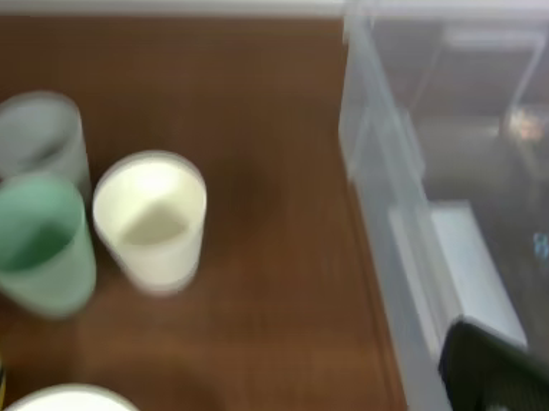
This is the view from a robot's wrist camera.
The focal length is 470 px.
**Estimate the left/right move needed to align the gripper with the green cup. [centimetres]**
The lateral offset of the green cup from the gripper fingertips is 15.0 centimetres left.

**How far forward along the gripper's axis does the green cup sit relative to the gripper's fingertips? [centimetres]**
The remaining forward travel before the fingers are even with the green cup is 22.9 centimetres.

